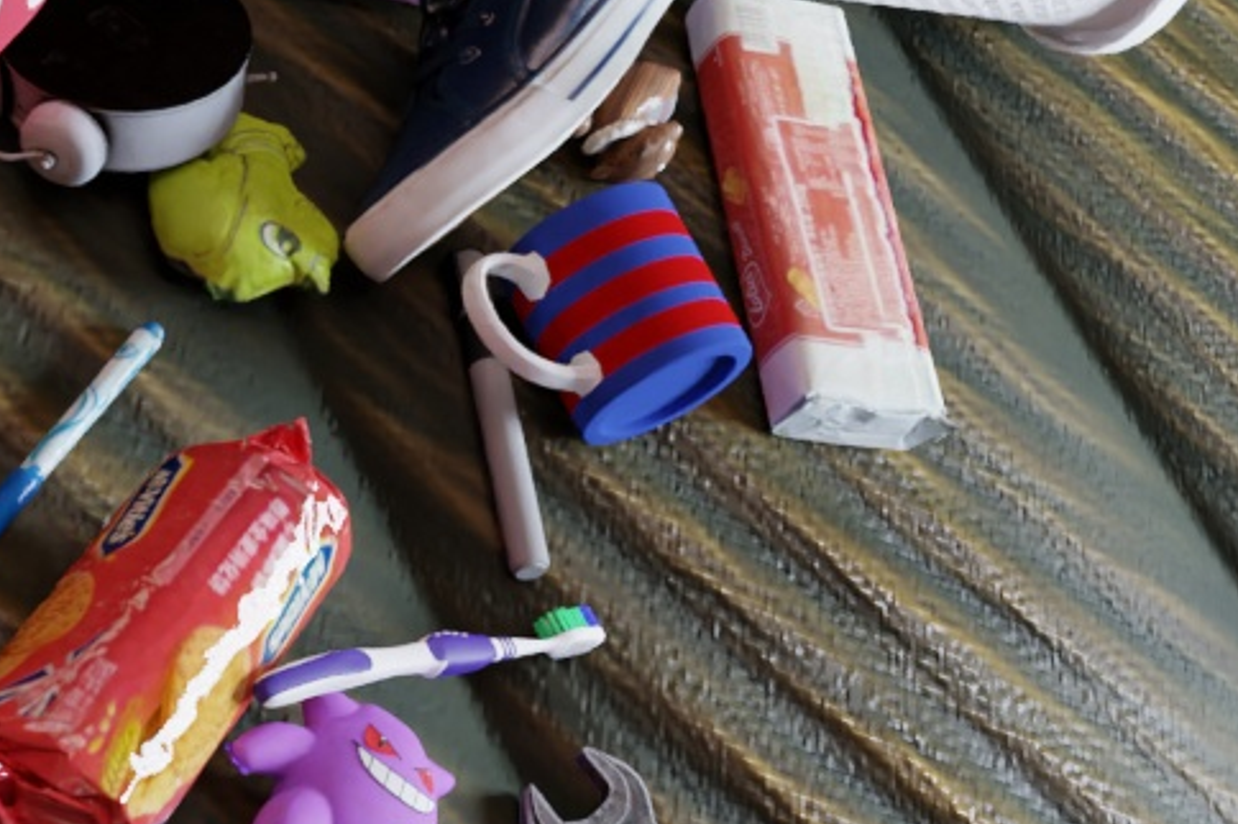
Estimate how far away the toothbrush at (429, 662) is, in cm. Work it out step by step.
Opposite edges: (254, 692), (603, 626)
Physical span across the line of sight ≈ 12.2 cm
Apparent span = √((603 − 254)² + (692 − 626)²) = 355 px
Focal length ≈ 2350 px
Distance from the camera = focal length × physical span / apparent span = 2350 × 12.2 / 355 = 80.8 cm
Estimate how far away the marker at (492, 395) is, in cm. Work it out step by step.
Opposite edges: (465, 249), (534, 579)
Physical span across the line of sight ≈ 13.1 cm
Apparent span = √((534 − 465)² + (579 − 249)²) = 337 px
Distance from the camera = focal length × physical span / apparent span = 2350 × 13.1 / 337 = 91.4 cm
